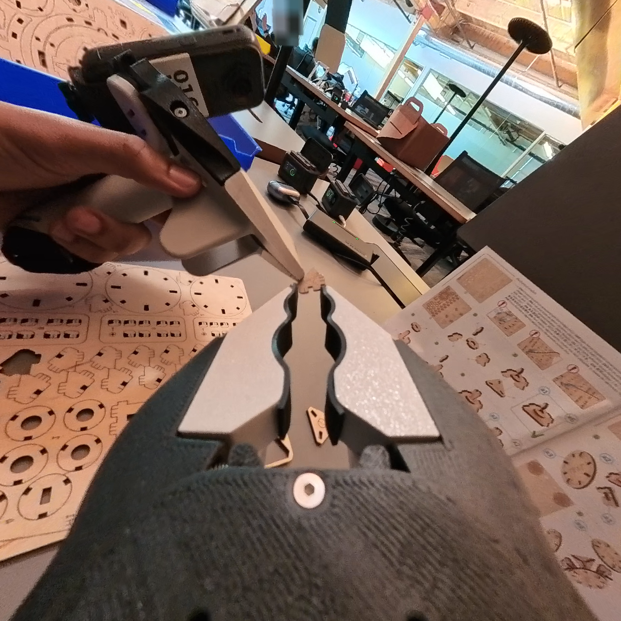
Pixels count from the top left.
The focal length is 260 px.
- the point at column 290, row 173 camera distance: 21.6 in
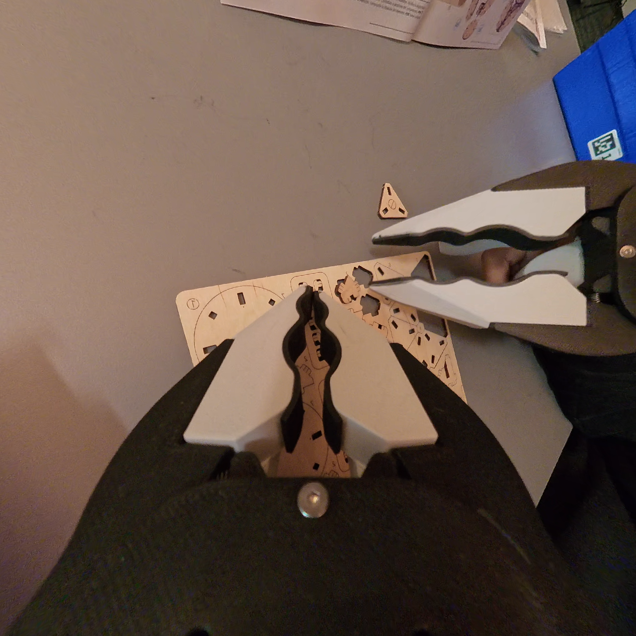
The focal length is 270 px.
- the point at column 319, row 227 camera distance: 6.6 in
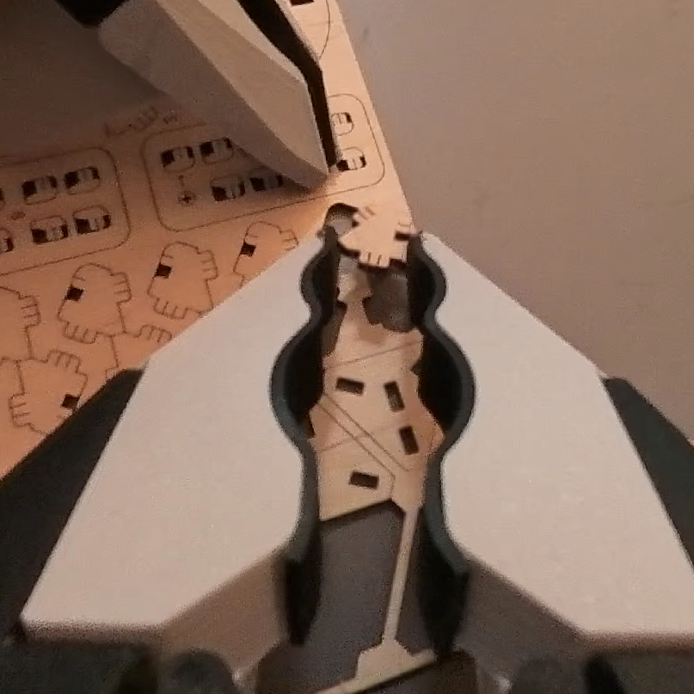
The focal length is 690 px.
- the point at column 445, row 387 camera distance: 4.1 in
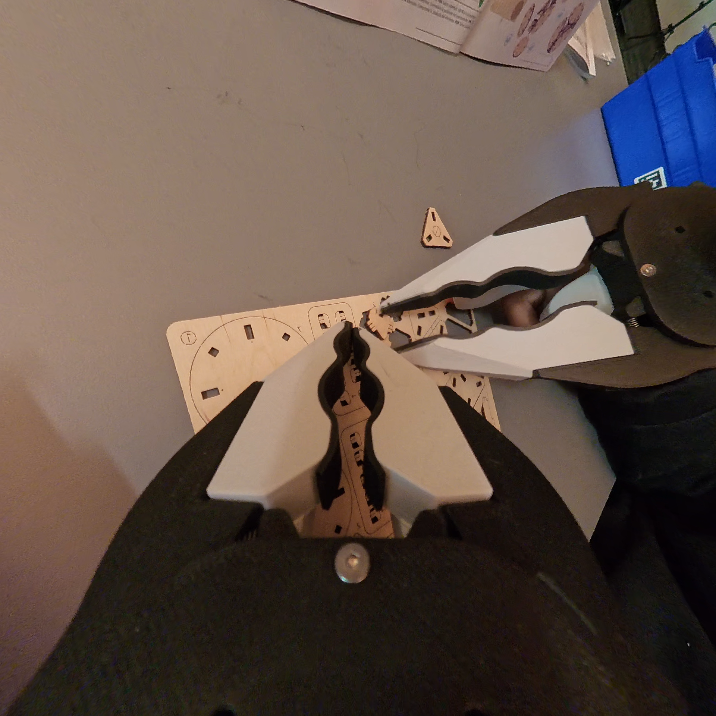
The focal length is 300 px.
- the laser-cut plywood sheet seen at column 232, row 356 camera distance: 4.8 in
